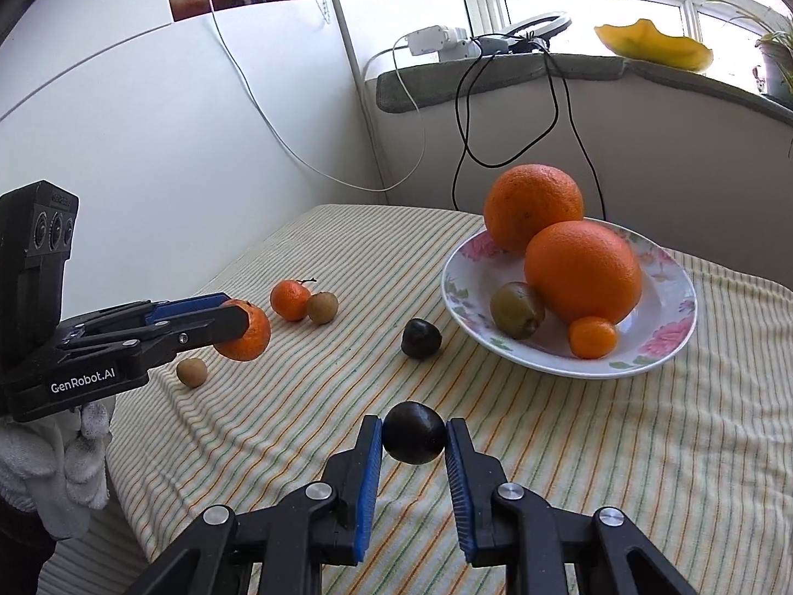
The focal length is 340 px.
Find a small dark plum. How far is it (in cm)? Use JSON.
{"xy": [413, 440], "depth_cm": 11.1}
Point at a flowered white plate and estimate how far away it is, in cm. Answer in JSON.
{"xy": [676, 303], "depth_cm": 16.6}
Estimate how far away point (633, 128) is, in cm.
30.6
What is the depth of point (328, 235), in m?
0.402
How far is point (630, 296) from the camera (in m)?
0.160
